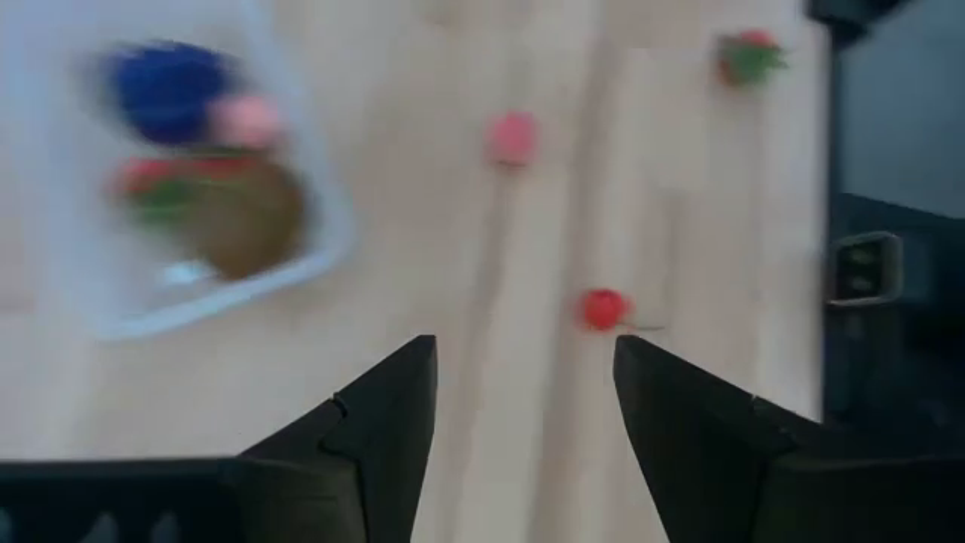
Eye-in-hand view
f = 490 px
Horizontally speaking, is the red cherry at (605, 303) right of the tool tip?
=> yes
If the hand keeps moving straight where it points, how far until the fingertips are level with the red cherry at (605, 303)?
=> 0.171 metres
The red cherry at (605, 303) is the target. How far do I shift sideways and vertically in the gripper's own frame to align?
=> right by 0.060 metres, then down by 0.059 metres
